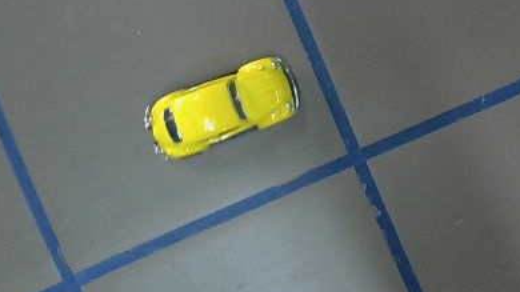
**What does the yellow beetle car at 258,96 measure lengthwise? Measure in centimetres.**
10.0 centimetres

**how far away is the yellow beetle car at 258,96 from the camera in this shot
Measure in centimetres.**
39.4 centimetres

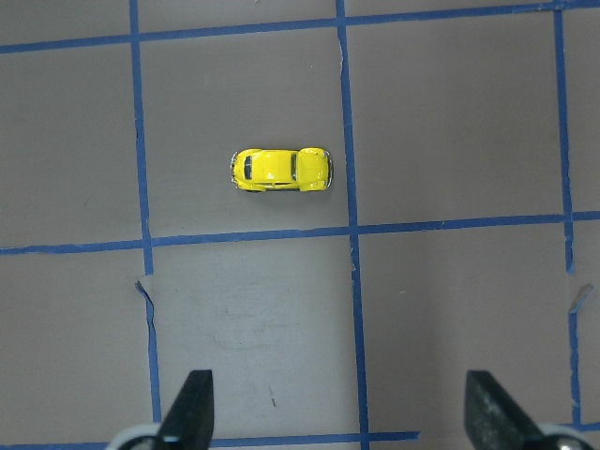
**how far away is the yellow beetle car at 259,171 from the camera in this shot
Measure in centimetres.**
46.9 centimetres

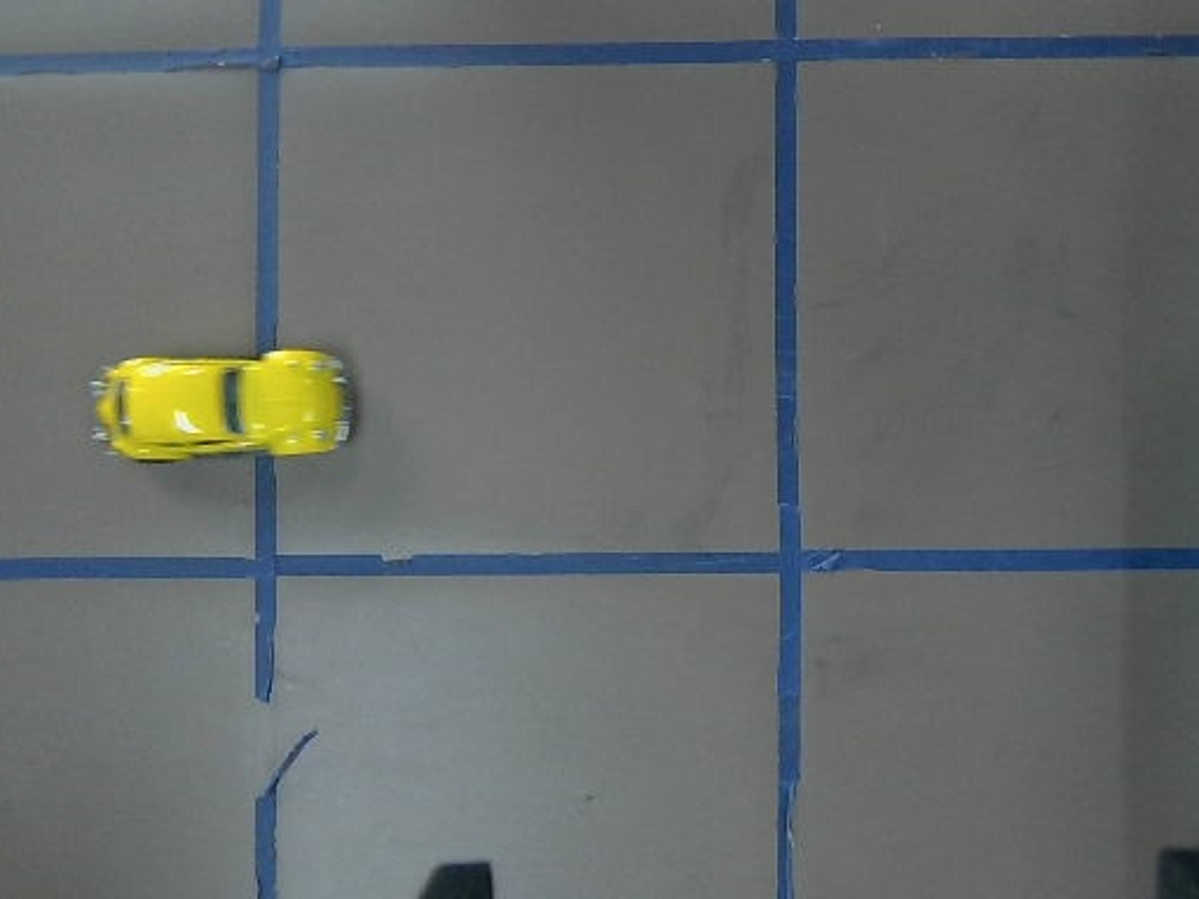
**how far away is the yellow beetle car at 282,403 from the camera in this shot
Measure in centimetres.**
48.7 centimetres

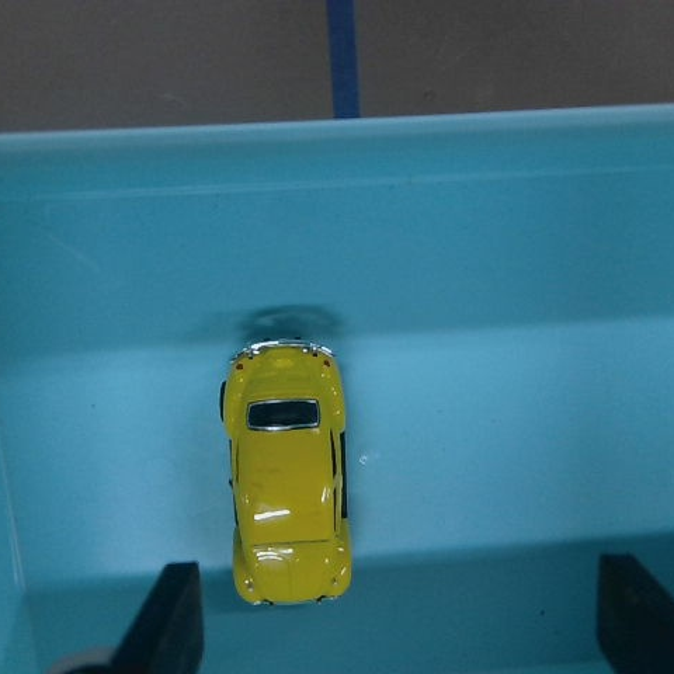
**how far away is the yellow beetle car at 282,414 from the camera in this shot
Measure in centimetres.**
22.4 centimetres

